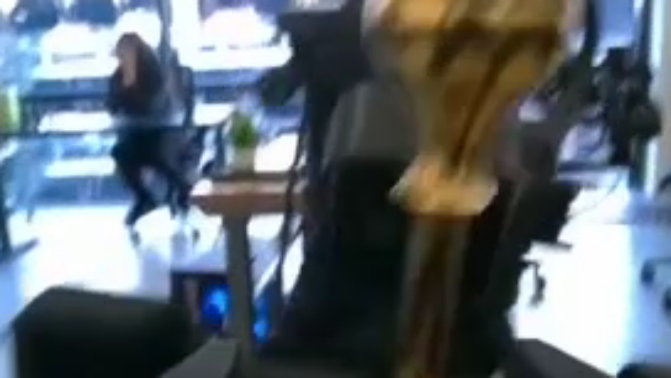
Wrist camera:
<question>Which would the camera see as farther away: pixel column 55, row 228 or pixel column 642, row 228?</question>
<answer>Pixel column 55, row 228.</answer>
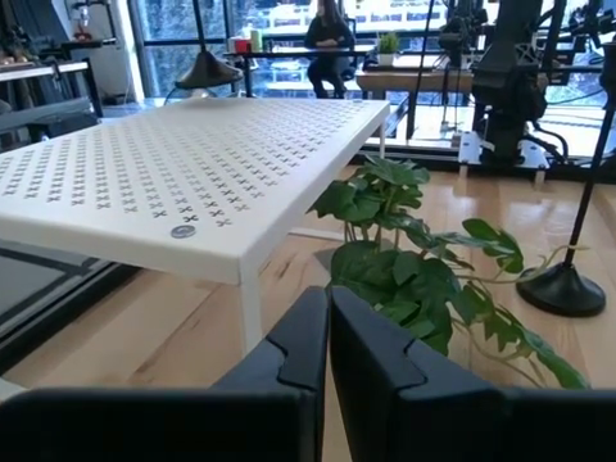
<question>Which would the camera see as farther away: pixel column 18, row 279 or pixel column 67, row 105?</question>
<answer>Pixel column 67, row 105.</answer>
